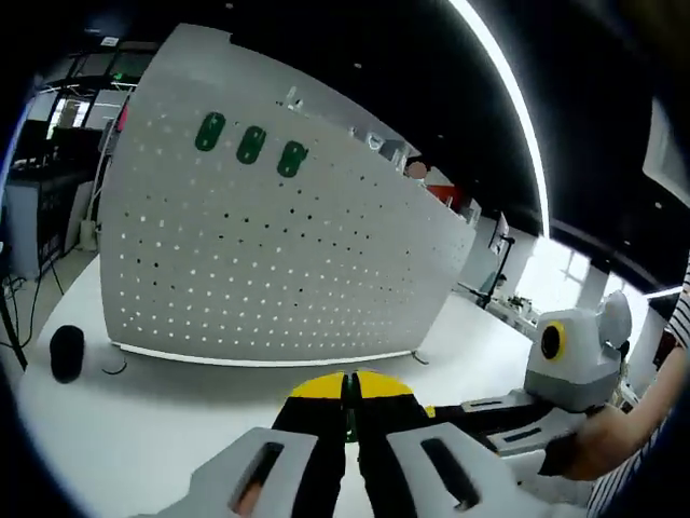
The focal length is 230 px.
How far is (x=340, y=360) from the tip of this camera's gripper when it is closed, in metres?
0.350

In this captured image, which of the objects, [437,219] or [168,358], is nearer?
[168,358]

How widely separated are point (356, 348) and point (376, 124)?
11.114 feet

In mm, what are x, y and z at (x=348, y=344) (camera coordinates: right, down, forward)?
(4, 155, 433)

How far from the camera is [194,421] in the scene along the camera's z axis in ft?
0.604

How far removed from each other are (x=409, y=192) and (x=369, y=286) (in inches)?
6.87

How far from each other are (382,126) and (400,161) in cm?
87.5

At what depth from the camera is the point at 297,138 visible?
0.772 ft

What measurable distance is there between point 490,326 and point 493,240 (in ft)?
2.937

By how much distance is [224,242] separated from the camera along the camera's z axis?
242mm

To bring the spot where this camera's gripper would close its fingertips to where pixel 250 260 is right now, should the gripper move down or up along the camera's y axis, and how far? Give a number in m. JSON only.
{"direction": "up", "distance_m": 0.057}

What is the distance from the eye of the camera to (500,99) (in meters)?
1.496

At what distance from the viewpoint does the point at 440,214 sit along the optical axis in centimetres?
42.2

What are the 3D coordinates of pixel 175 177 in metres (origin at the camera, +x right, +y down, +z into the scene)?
(-0.185, -0.096, 0.181)

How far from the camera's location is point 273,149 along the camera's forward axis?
22.8 cm

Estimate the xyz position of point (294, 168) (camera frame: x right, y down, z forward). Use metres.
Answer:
(-0.062, -0.116, 0.251)

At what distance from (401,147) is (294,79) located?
1628 millimetres

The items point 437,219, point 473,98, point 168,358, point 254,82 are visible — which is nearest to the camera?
point 168,358

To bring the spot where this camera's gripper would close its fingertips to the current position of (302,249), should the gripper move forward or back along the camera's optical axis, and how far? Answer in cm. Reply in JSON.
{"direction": "forward", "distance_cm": 17.6}

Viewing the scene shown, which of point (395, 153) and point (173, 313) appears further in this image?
point (395, 153)

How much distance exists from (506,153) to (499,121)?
68.3 centimetres

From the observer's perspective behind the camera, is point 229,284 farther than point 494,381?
No

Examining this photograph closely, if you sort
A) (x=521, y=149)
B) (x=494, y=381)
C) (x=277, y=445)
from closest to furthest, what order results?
(x=277, y=445) < (x=494, y=381) < (x=521, y=149)

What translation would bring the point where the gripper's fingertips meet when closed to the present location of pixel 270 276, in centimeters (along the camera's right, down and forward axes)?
(-9.9, -3.6, 16.7)

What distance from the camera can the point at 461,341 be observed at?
81.4 centimetres

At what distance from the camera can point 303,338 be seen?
14.40 inches

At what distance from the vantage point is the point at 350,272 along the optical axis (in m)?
0.361
